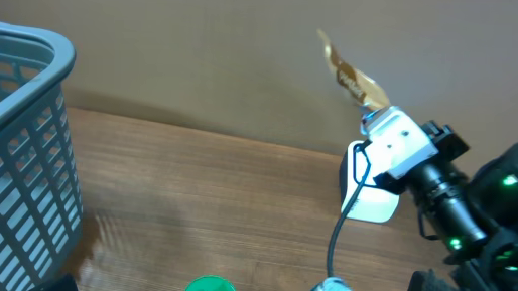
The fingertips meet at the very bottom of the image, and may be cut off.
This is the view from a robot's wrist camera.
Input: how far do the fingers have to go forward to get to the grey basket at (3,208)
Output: Around 18 cm
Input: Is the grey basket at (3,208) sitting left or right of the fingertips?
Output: Left
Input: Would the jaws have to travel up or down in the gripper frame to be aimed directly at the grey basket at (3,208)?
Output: Down
